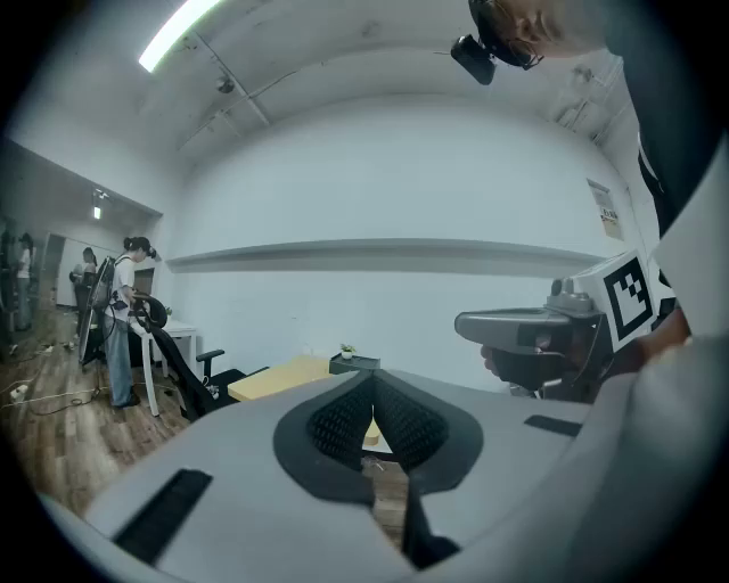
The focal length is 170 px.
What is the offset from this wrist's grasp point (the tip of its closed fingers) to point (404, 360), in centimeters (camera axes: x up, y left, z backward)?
(-39.6, -23.3, -91.2)

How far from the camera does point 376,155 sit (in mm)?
1075

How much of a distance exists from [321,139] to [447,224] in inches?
52.66

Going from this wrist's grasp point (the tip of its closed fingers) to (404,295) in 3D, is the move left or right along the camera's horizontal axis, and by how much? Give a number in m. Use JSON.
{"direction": "right", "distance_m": 0.237}

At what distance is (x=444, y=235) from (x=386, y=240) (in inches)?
13.44

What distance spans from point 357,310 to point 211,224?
1819 millimetres

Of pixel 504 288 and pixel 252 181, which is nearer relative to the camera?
pixel 504 288

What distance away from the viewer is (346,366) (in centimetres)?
85.5

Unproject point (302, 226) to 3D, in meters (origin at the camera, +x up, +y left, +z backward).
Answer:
(0.441, 0.446, -1.114)

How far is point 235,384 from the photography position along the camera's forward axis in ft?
1.900

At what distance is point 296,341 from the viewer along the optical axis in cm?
118.3

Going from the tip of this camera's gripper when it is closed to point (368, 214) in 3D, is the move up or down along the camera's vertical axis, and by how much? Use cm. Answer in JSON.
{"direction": "up", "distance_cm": 51.9}

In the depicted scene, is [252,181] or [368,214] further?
[252,181]

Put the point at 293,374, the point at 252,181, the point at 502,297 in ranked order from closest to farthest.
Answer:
the point at 293,374 → the point at 502,297 → the point at 252,181

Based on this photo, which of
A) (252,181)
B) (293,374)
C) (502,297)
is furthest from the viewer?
(252,181)

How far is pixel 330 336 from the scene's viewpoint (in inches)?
44.78

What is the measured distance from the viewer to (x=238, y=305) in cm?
135.2

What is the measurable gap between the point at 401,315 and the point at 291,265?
3.004ft

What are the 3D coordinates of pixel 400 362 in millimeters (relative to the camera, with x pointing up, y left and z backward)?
(-465, -213, -1026)

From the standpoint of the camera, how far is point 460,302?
1.004m

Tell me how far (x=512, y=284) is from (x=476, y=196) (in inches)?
24.32

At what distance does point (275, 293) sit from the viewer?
128.0cm

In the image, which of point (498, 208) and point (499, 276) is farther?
point (499, 276)

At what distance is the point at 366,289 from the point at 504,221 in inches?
38.63

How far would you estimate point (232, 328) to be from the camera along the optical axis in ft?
4.383

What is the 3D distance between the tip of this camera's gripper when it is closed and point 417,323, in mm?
994

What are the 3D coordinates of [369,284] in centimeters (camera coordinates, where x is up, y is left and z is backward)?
(3.4, -2.0, -113.5)
